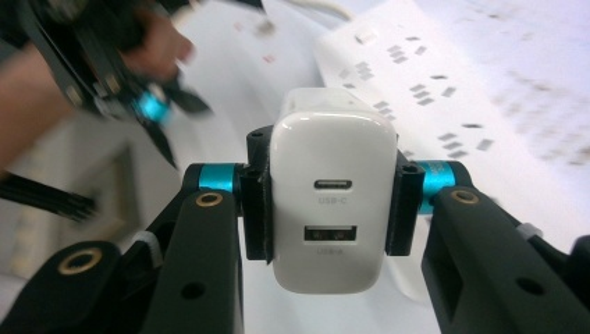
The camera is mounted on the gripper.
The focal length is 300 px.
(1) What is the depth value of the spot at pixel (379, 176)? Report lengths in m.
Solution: Roughly 0.084m
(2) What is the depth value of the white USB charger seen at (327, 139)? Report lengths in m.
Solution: Roughly 0.080m
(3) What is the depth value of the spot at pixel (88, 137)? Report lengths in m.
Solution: Roughly 1.965m
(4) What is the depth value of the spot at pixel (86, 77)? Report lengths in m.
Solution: Roughly 0.163m
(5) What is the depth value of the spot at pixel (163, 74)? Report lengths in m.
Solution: Roughly 0.216m
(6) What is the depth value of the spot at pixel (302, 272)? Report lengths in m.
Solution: Roughly 0.095m
